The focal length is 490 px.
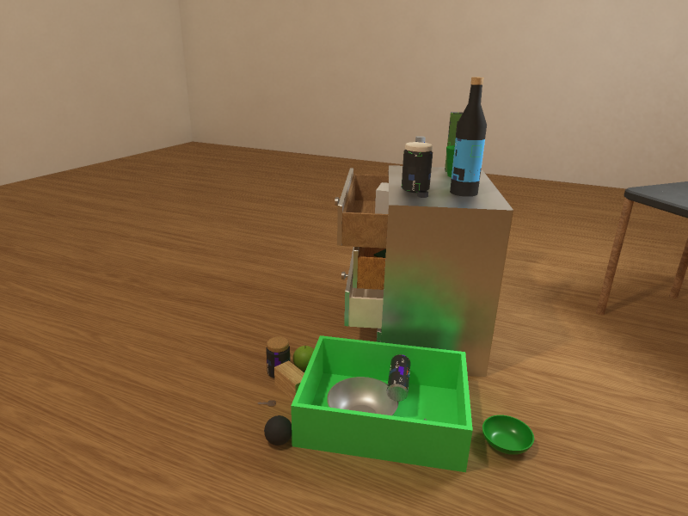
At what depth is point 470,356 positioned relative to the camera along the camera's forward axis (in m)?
1.390

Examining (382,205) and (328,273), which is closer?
(382,205)

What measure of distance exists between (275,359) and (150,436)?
1.177 ft

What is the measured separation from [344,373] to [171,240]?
133.1 centimetres

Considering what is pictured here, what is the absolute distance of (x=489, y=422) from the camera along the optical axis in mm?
1205

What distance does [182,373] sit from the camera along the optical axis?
1.399 m

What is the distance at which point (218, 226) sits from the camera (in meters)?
2.544

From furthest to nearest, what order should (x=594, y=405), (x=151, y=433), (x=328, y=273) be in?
1. (x=328, y=273)
2. (x=594, y=405)
3. (x=151, y=433)

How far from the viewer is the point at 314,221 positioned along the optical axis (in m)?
2.651

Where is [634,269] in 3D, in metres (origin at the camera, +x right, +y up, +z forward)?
(1.270, -0.051, 2.142)

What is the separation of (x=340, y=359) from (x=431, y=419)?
0.969 ft

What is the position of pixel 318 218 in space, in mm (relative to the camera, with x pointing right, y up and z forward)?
(-140, 221, 2706)

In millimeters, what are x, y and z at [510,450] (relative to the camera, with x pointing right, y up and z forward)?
(377, -435, 1107)

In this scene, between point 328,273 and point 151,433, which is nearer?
point 151,433

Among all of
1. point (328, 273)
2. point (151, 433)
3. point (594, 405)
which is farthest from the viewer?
point (328, 273)

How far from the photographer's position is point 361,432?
3.604ft

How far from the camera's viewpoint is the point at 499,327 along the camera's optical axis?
1670 millimetres

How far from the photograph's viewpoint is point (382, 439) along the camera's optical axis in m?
1.097

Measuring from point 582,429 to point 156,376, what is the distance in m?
1.142

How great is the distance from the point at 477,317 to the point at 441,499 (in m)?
0.492

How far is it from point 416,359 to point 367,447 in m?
0.309

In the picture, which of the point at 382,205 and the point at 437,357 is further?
the point at 382,205

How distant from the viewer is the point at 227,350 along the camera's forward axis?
1510 millimetres
